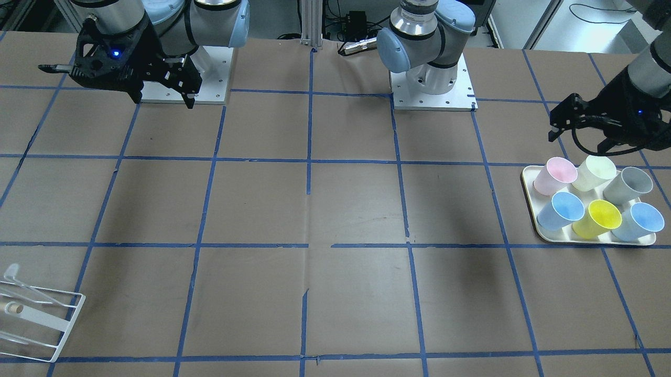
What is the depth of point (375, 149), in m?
1.00
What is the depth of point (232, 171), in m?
0.95
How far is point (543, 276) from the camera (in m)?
0.84
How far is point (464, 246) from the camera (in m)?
0.87
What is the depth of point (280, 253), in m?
0.84
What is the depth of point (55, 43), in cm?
113.8
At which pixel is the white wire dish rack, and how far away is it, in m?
(19, 311), 0.597 m
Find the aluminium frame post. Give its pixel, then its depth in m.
(311, 10), 1.089 m
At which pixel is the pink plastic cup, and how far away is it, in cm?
(558, 171), 93.6 cm
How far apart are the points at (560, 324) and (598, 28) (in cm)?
274.4
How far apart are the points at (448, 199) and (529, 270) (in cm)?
24.6
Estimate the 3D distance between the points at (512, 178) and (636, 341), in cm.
44.1
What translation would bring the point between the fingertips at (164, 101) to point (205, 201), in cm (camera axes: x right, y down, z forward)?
-2.6, 17.9, 26.8
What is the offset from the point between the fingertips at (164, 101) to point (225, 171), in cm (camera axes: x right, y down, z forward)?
1.0, 10.3, 31.2
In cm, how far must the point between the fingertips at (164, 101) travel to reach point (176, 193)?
33.5
